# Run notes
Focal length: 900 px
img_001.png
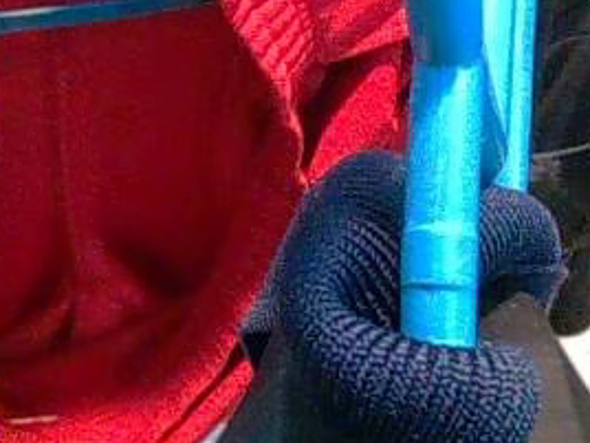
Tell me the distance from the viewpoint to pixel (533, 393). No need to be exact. 7cm or so.
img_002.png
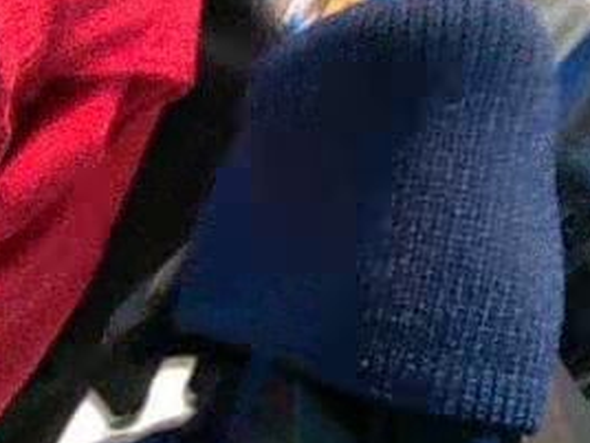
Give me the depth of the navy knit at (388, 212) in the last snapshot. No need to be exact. Somewhere near 7cm.
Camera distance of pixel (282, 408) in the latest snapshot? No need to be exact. It's about 7cm away.
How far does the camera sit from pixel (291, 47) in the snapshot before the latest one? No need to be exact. The depth is 29cm.
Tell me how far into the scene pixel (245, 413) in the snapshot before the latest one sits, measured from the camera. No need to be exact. 8cm from the camera.
